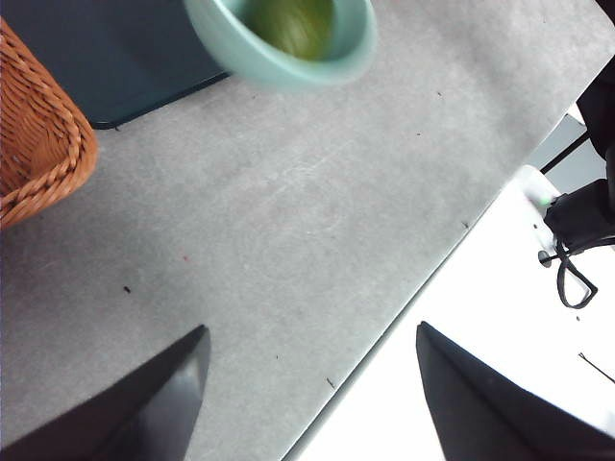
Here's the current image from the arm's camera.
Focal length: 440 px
Shift needed to aim at the avocado @ (293, 25), excluding any forward motion? A rough figure will do. Say it as you would aloud.
left one centimetre / up ten centimetres

What is the two-direction offset between the gripper axis and the bowl @ (287, 67)? A rough figure will do. Say it as you would aloud.
left two centimetres / up seven centimetres

How far back from the lens is the avocado @ (293, 25)? A rough figure will do. Say it as you would aloud.
twenty-seven centimetres

